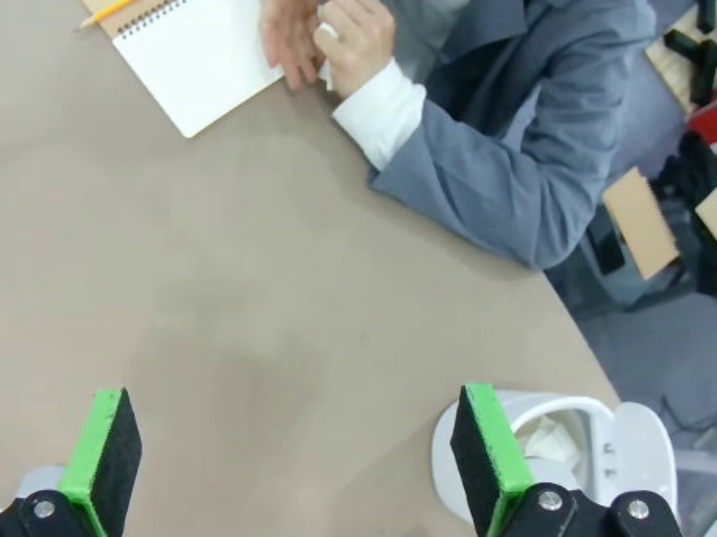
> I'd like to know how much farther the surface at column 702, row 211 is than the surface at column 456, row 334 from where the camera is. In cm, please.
68.0 centimetres
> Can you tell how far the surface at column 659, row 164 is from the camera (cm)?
181.6 centimetres
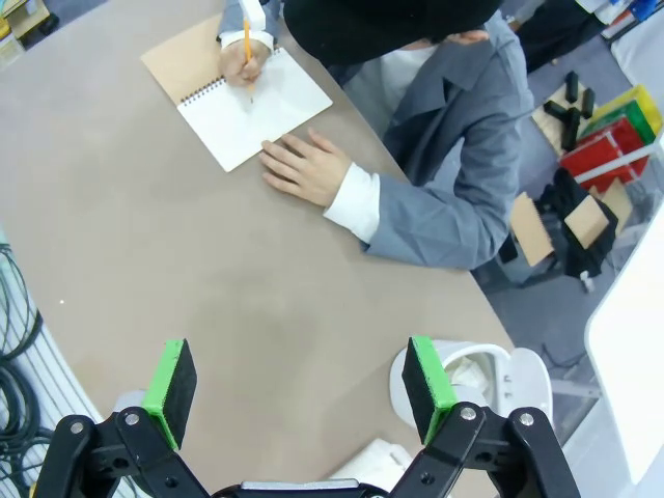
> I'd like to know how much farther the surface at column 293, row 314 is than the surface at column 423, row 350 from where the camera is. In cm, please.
40.0 centimetres
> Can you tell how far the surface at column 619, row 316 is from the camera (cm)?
68.9 centimetres
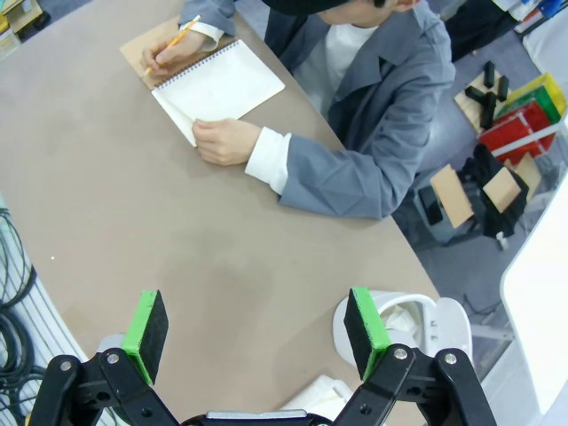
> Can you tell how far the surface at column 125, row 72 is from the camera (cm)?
51.9 centimetres
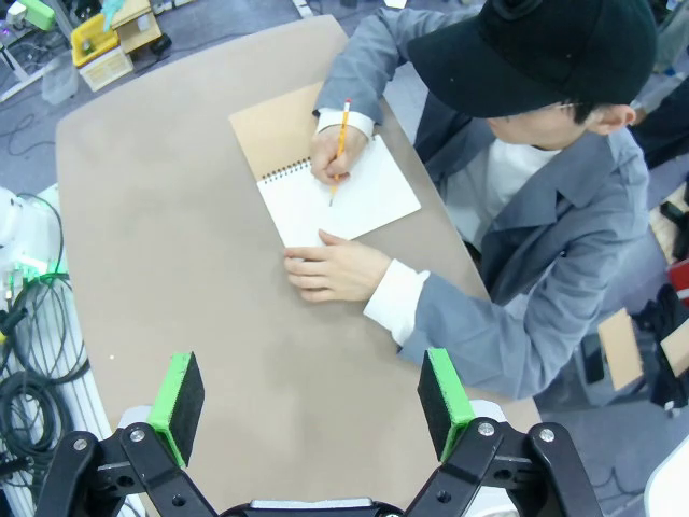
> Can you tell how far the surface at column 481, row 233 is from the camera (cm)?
74.5 centimetres
